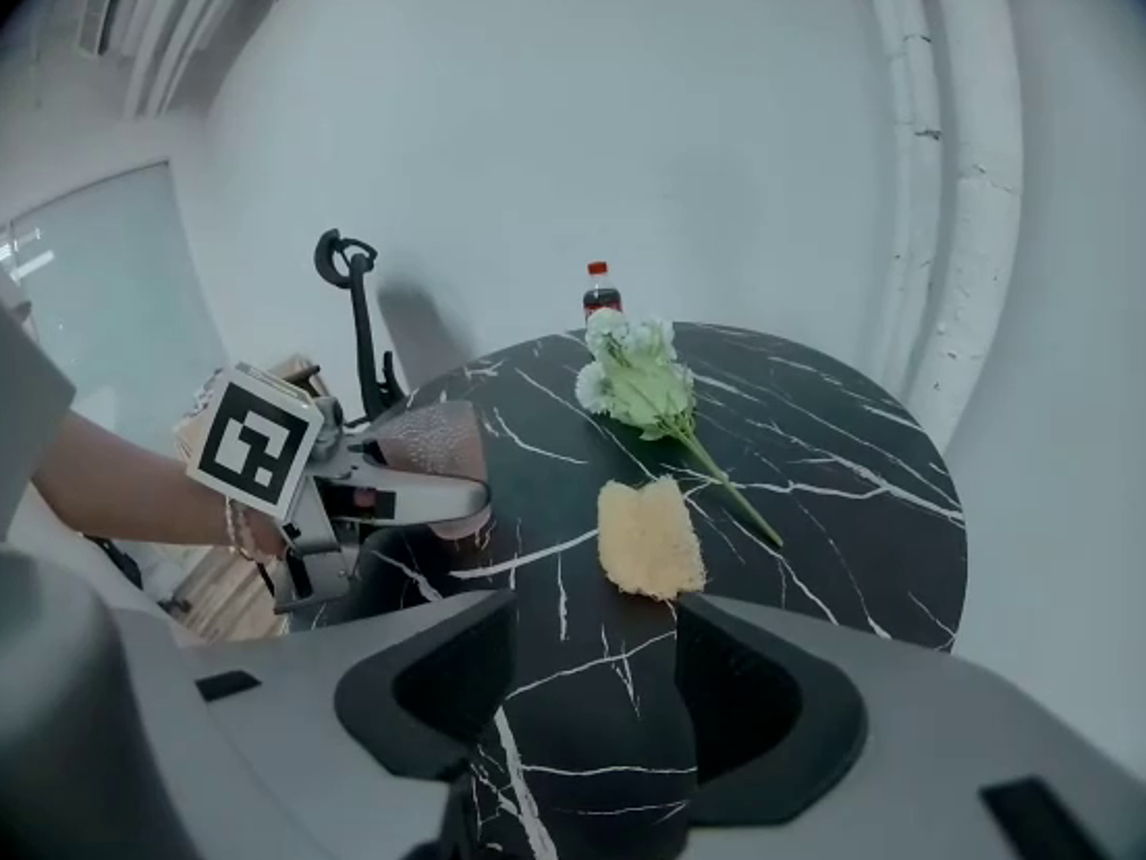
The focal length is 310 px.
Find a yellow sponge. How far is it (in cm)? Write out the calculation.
Location: (648, 541)
Endpoints: (599, 544), (697, 536)
Size in the image = √((697 − 599)² + (544 − 536)²) = 98 px
Physical size ≈ 6.4 cm
Distance = focal length × physical size ÷ size in the image = 310 × 6.4 ÷ 98 = 20.2 cm
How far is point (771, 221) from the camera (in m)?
0.607
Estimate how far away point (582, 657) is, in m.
0.166
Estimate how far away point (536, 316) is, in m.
0.960
